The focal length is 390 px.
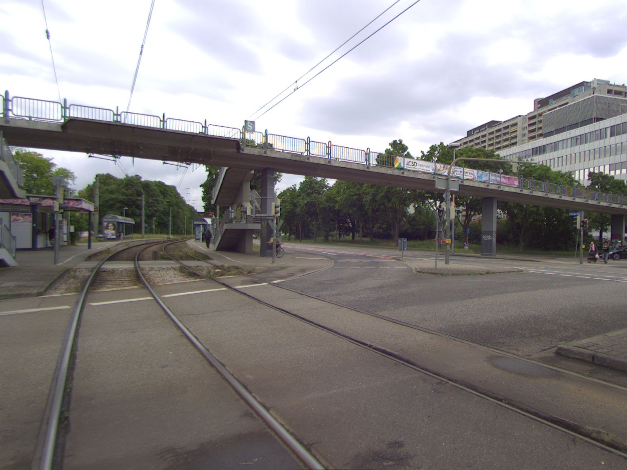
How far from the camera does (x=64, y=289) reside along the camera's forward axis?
10750 mm

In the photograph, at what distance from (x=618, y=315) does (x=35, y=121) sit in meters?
21.4

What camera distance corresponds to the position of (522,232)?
56298mm

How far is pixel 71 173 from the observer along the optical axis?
8129cm

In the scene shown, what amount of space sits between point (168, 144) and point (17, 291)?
12608mm

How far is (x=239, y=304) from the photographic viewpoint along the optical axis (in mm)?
8317

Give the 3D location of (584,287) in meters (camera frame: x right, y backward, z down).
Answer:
(7.44, -10.16, 1.38)

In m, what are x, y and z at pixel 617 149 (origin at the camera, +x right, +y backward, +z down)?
(61.79, -75.04, -16.80)

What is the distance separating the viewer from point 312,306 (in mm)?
8200

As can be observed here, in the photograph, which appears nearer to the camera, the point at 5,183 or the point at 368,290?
the point at 368,290

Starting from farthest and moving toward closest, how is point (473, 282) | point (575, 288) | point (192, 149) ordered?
point (192, 149) > point (473, 282) > point (575, 288)

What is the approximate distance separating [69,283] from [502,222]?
51084 mm

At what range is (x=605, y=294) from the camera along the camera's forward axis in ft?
29.8

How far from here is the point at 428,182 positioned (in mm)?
28644

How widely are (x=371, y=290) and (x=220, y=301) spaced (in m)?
3.81

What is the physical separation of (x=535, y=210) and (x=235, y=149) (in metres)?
36.7

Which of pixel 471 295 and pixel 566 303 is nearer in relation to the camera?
pixel 566 303

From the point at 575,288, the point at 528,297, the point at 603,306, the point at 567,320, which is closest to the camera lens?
the point at 567,320

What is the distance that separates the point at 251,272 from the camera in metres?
14.6

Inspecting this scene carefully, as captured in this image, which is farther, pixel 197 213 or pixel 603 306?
pixel 197 213

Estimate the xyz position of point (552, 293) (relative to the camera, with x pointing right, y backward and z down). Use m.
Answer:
(5.92, -9.20, 1.39)

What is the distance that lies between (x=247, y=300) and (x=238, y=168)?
64.8 feet

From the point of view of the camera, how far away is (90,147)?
19564mm
